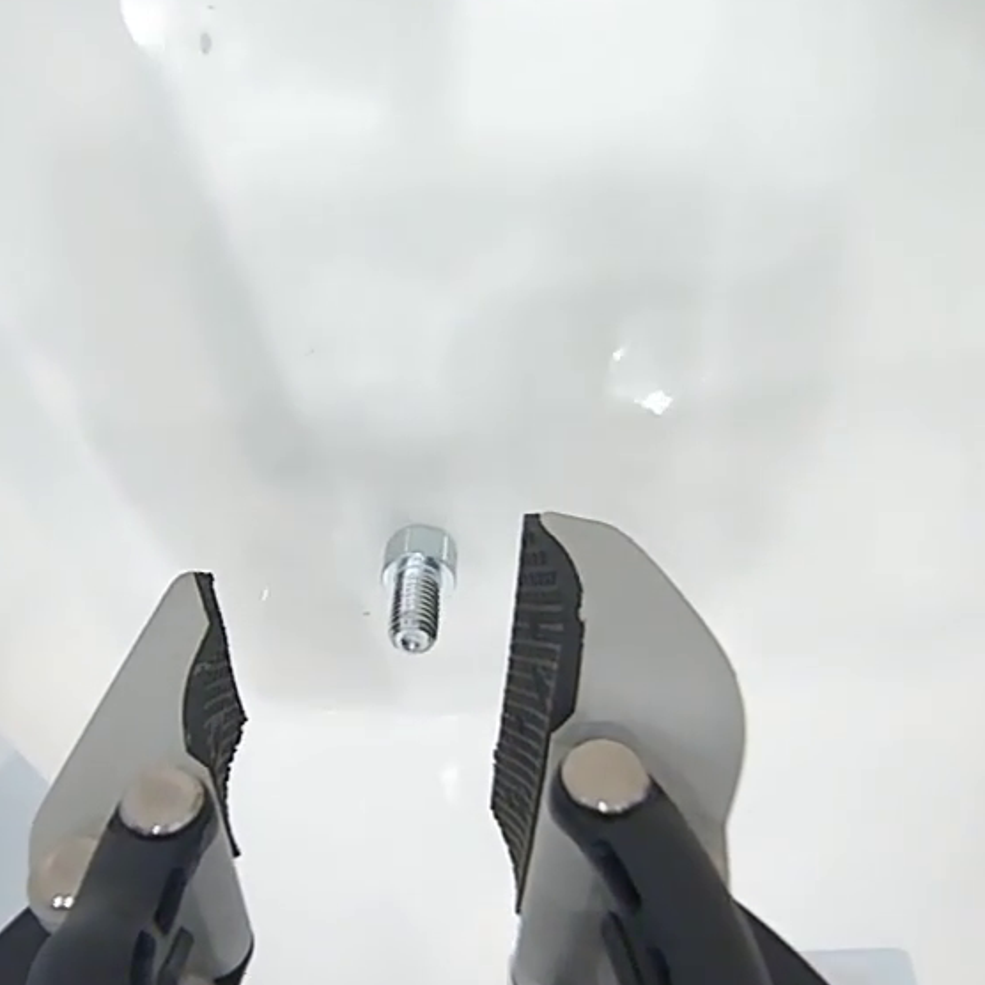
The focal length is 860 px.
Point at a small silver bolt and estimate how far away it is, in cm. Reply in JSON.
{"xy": [417, 583], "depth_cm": 14.0}
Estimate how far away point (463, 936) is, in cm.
25.7
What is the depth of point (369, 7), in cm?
9.1
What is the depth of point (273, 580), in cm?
15.5
